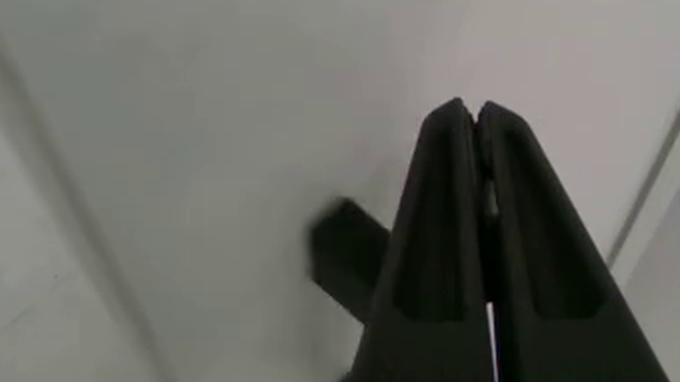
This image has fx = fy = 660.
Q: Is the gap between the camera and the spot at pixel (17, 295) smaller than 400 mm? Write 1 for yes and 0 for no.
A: 0
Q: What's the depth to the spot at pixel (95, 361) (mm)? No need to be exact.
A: About 860 mm.
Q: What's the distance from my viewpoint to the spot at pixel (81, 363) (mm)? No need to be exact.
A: About 859 mm.
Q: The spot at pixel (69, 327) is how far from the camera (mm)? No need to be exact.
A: About 891 mm.
